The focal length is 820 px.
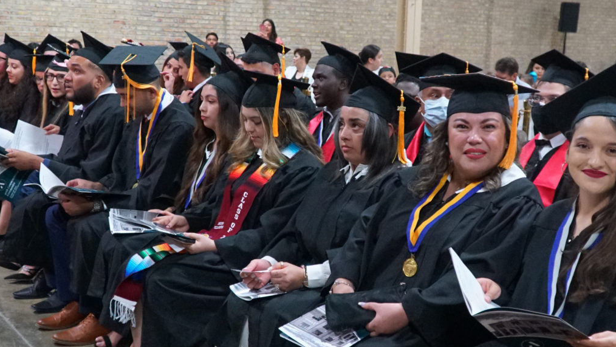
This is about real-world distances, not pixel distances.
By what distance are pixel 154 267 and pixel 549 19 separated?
660 inches

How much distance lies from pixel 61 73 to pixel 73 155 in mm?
1080

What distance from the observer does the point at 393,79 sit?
9476 mm

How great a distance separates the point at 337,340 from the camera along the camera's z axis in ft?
9.08

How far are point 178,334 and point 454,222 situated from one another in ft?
4.65

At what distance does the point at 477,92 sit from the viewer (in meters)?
2.90

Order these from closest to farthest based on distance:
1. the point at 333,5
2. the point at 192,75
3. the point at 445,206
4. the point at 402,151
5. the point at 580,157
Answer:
1. the point at 580,157
2. the point at 445,206
3. the point at 402,151
4. the point at 192,75
5. the point at 333,5

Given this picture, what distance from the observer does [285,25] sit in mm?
15411

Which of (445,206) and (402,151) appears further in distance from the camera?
(402,151)

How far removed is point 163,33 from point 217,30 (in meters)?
0.98

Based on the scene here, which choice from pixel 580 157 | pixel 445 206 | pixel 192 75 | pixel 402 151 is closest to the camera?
pixel 580 157

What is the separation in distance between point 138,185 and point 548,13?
15856mm

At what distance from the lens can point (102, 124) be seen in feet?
17.2

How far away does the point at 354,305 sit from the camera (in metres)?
2.79

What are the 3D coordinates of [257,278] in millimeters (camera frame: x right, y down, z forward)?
(-200, 419, 3265)

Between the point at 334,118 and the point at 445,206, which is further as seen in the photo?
the point at 334,118

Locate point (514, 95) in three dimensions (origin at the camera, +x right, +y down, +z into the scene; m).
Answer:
(0.73, -0.27, 2.90)

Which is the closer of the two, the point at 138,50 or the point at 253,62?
the point at 138,50

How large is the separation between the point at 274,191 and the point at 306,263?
449mm

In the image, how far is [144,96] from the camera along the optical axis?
477 cm

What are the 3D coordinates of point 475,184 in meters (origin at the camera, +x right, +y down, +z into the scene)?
(0.60, 0.04, 2.89)

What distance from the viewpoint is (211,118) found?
413cm

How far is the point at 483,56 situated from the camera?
18127 mm
